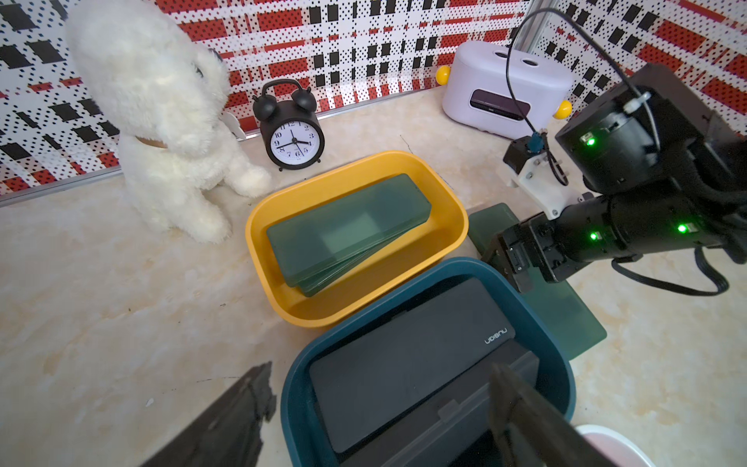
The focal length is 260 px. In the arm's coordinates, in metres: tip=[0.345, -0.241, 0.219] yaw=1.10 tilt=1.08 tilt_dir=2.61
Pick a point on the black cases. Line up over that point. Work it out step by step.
Black cases: pixel (404, 364)
Where the gripper would land: (359, 406)
Error right in the image ≈ 0.040 m
Error up in the image ≈ 0.030 m
Image right, in the arm's axes = (cos(yaw), sin(yaw)) = (cos(1.10), sin(1.10)) = (0.454, 0.891)
Image up, in the arm's axes = (-sin(yaw), cos(yaw)) = (-0.891, 0.454)
Move = error right × image right + error up × image up = 0.040 × (0.454, 0.891) + 0.030 × (-0.891, 0.454) = (-0.009, 0.049) m
Goal = tip + move = (0.345, -0.241) + (-0.009, 0.049) = (0.336, -0.192) m
Distance to move = √((-0.009)² + 0.049²) = 0.050 m
Lined up to begin with (within 0.02 m)? 0.050 ≥ 0.02, so no
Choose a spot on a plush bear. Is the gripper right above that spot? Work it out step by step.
Plush bear: pixel (162, 121)
Where the gripper would land: (359, 406)
Error right in the image ≈ -0.179 m
Error up in the image ≈ 0.187 m
Image right, in the arm's axes = (cos(yaw), sin(yaw)) = (cos(1.10), sin(1.10)) = (0.454, 0.891)
Image up, in the arm's axes = (-sin(yaw), cos(yaw)) = (-0.891, 0.454)
Move = error right × image right + error up × image up = -0.179 × (0.454, 0.891) + 0.187 × (-0.891, 0.454) = (-0.248, -0.075) m
Goal = tip + move = (0.345, -0.241) + (-0.248, -0.075) = (0.097, -0.316) m
Distance to move = √((-0.248)² + (-0.075)²) = 0.259 m
Lined up (within 0.02 m)? 0.259 ≥ 0.02, so no
